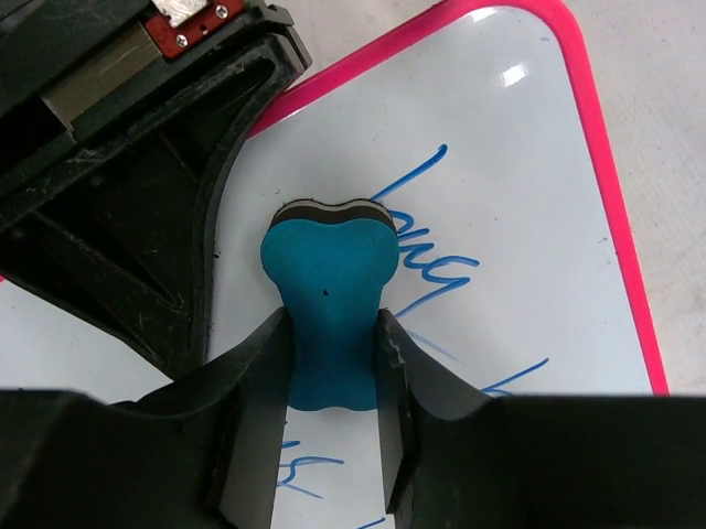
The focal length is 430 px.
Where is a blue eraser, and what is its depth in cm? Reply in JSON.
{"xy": [329, 258], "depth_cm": 11.9}
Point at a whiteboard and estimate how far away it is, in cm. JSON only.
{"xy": [464, 94], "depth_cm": 12.4}
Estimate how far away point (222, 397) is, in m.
0.073
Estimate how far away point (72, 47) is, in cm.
8.5
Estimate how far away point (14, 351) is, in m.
0.166
